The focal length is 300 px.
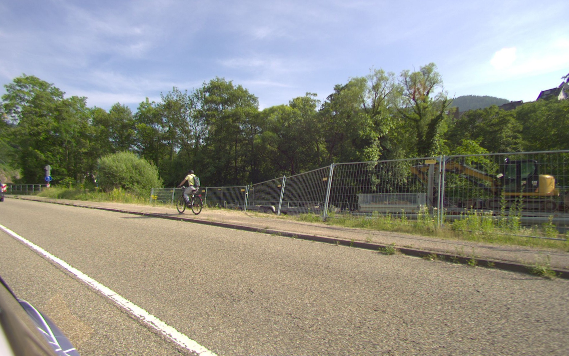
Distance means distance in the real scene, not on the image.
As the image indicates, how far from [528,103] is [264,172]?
58238 mm

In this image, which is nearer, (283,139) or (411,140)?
(411,140)

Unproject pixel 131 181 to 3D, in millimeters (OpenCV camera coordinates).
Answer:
(-12134, 328, 24141)

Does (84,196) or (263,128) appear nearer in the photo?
(84,196)

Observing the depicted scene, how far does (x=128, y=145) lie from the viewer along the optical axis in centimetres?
4275

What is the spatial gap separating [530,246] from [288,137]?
2310 cm

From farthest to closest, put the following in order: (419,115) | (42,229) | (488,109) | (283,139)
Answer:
(488,109)
(283,139)
(419,115)
(42,229)

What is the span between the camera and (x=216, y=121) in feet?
98.1

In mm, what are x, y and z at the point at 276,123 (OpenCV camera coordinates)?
(-391, -4843, 27656)

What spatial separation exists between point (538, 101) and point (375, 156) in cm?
5736

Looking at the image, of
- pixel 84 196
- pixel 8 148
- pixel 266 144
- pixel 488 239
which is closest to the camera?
pixel 488 239

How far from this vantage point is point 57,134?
3678 centimetres

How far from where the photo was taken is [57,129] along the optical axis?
120ft

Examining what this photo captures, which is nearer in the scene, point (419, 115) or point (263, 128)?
point (419, 115)

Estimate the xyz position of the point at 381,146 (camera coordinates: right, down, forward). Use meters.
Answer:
(8.02, -2.34, 23.36)

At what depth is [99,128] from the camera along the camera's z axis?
3755cm

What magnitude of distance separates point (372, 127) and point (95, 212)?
18.2 metres

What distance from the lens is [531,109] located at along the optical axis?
58.0 meters

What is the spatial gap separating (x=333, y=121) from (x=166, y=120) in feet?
83.5

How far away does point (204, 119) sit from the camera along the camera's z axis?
31516mm

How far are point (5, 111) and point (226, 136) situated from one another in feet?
121

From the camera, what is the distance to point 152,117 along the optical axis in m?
39.7

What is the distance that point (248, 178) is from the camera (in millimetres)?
33547
